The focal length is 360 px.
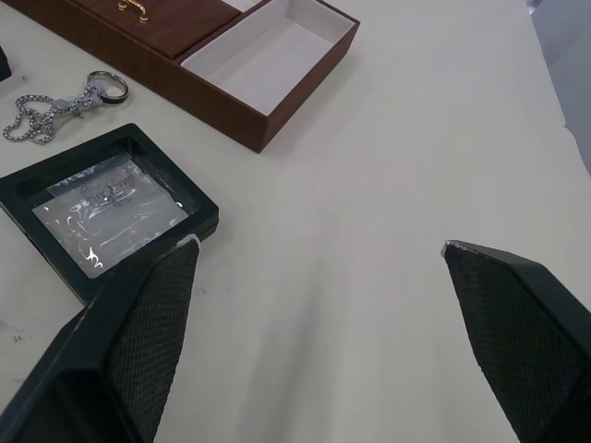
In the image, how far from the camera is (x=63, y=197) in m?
0.163

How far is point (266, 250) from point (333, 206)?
0.052 m

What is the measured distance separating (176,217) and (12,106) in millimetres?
108

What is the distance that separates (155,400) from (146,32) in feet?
0.676

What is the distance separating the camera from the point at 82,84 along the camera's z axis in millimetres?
208

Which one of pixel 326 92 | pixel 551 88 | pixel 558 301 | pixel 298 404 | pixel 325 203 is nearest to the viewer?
pixel 558 301

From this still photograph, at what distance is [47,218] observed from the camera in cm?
15.6

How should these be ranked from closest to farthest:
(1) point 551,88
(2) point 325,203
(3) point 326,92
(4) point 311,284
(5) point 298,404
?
(5) point 298,404 → (4) point 311,284 → (2) point 325,203 → (3) point 326,92 → (1) point 551,88

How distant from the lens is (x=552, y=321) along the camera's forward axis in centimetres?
6.2

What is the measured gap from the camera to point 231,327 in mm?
159

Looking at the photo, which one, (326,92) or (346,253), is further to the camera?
(326,92)

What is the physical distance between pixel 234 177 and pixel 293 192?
0.114 ft

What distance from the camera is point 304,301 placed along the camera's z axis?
0.575ft

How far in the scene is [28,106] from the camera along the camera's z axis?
0.189 m

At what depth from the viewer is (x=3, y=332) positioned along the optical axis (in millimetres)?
133

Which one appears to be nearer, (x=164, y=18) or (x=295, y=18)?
(x=164, y=18)

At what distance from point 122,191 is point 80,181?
0.019 m

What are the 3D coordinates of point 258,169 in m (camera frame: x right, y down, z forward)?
(-0.022, -0.029, 0.212)

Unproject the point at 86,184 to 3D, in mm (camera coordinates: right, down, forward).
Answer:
(-99, -17, 169)

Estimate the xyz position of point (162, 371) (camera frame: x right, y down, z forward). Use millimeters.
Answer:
(-27, 31, 74)

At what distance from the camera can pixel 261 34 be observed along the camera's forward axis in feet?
0.939

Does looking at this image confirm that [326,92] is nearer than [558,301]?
No

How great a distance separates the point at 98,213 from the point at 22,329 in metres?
0.054
